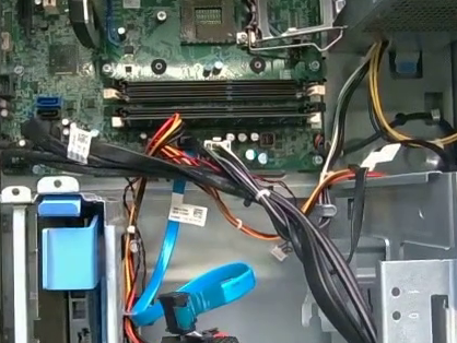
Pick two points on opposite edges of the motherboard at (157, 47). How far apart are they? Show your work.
True span ≈ 23.7 cm
Edge pixels: (0, 47), (316, 47)
Span in pixels = 316 − 0 = 316 px
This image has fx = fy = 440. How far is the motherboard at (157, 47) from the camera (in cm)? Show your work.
Depth = focal length × true span / span in pixels = 440 × 23.7 / 316 = 33.0 cm
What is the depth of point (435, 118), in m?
0.334
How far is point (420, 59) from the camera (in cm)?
34.0
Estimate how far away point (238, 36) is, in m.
0.328
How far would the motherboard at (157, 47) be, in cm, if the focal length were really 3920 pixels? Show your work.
Depth = focal length × true span / span in pixels = 3920 × 23.7 / 316 = 294.0 cm
